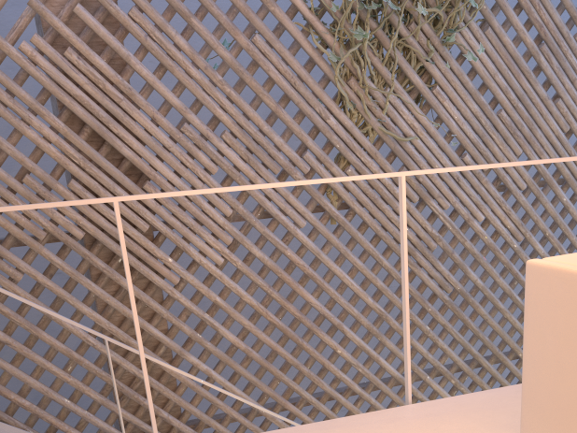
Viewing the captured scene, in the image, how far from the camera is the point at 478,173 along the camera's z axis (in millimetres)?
3414

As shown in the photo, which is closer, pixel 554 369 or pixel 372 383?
pixel 554 369

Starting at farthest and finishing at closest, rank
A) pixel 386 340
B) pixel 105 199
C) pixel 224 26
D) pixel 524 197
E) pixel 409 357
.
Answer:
pixel 524 197 → pixel 386 340 → pixel 224 26 → pixel 409 357 → pixel 105 199

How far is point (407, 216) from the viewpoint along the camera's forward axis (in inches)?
129

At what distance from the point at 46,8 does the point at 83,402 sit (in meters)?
2.29

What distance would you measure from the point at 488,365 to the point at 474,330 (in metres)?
0.19

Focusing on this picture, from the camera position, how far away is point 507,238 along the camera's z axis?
3504 mm

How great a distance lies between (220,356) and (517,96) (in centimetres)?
166

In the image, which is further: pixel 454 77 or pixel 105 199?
pixel 454 77

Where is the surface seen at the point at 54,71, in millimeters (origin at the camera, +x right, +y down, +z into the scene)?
(-724, -412, 2741)

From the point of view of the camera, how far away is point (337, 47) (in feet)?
10.3

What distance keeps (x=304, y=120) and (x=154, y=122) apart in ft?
5.84

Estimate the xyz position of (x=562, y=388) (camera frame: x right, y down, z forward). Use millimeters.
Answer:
(454, 271, 1233)

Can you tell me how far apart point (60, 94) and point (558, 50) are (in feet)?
6.66

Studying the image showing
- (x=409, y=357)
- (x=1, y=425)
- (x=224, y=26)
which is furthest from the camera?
(x=224, y=26)

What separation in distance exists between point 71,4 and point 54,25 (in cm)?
11

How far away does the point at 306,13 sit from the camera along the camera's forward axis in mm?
3076

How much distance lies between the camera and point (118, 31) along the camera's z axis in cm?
288

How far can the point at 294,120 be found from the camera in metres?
3.14

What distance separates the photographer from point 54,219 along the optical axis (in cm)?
275

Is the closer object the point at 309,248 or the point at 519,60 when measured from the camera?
the point at 309,248

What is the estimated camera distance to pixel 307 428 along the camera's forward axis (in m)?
1.57

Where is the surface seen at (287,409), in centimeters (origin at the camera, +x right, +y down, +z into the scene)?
(-1, 77, 312)
